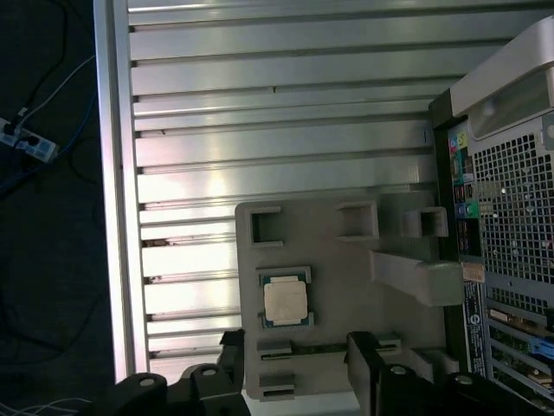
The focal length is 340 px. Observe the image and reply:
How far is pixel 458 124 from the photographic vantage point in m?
0.34

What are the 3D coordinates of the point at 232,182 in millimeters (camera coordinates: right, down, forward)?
(-48, -32, 372)

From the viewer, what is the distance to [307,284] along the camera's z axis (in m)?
0.36

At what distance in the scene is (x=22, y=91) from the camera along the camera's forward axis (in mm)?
1173

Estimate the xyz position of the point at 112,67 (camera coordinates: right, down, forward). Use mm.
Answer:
(-181, -159, 372)

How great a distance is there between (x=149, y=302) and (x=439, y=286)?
28.5 cm

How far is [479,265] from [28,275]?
1336mm

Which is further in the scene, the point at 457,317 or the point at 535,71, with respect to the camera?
the point at 457,317

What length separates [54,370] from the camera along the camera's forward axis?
1.15 m

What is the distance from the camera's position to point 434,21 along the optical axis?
383 millimetres

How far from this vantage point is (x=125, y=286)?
36.6 centimetres

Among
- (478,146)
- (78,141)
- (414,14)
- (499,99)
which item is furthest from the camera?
(78,141)

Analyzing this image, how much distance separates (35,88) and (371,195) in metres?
1.30

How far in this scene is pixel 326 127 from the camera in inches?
14.85

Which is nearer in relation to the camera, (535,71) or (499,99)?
(535,71)

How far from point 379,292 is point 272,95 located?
24.4cm

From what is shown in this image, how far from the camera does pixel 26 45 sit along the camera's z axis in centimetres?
118.0

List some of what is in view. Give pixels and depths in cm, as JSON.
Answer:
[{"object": "cpu", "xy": [285, 302], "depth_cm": 34.8}]
